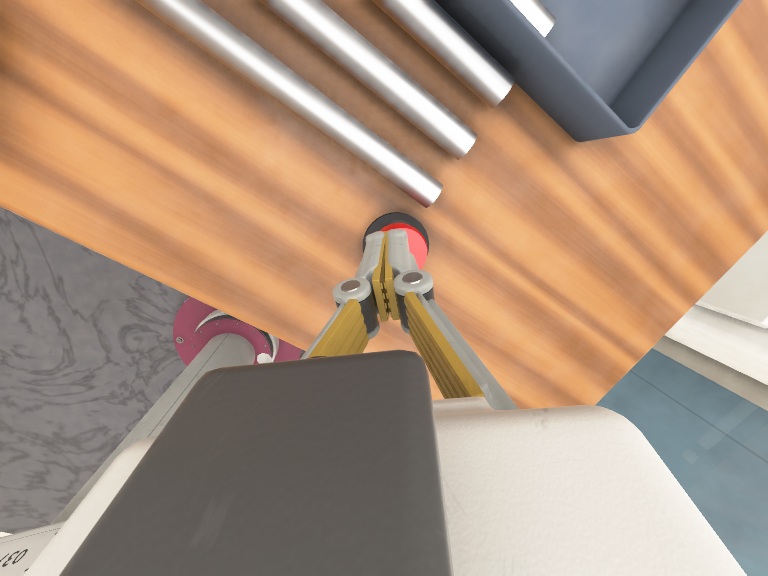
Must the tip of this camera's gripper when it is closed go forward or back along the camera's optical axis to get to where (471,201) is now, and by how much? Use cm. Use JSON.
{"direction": "forward", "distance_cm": 12.6}

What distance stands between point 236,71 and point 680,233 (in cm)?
48.0

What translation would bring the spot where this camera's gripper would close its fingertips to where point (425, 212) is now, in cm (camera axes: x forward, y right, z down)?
(12.4, 3.9, -6.0)

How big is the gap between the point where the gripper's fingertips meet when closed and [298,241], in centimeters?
15.1

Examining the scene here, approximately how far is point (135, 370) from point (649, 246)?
5.303 ft

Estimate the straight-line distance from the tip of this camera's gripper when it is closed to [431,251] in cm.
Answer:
14.9

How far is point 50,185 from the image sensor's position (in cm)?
25.1

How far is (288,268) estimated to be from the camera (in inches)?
11.78

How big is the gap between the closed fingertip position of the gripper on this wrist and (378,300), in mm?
43

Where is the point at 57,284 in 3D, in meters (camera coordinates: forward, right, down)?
(1.047, -1.166, -0.013)

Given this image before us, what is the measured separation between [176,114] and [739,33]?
1.688 feet

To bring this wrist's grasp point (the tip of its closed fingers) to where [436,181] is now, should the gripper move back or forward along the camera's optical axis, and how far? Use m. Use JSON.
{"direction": "forward", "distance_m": 0.091}

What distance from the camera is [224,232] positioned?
280mm

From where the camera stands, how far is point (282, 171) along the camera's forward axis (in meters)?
0.268

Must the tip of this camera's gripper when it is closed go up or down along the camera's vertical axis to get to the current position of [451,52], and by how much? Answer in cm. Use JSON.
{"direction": "up", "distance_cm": 16.7}

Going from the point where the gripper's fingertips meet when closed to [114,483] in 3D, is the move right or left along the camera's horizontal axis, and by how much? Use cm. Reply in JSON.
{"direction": "left", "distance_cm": 5.0}

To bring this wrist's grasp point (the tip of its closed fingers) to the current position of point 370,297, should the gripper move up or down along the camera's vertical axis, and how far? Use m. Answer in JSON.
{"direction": "down", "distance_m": 0.021}

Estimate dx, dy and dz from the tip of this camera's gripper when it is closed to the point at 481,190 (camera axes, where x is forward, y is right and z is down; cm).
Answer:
(12.3, 9.6, -8.2)

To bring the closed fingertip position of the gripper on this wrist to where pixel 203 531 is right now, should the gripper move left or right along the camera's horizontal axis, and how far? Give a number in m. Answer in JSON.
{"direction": "left", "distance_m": 0.017}

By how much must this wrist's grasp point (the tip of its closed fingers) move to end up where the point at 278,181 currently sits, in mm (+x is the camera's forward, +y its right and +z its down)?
(99, -100, -82)
